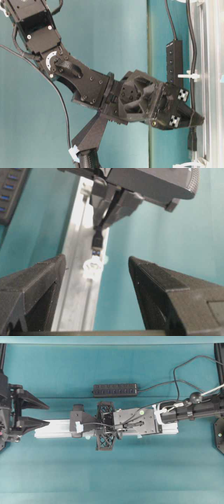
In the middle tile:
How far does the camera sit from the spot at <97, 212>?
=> 271 millimetres.
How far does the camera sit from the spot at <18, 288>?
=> 87 millimetres.
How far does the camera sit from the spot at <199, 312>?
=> 75 millimetres.
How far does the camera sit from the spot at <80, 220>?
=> 366 millimetres.
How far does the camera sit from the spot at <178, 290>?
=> 85 millimetres.
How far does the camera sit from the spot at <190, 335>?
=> 68 millimetres.
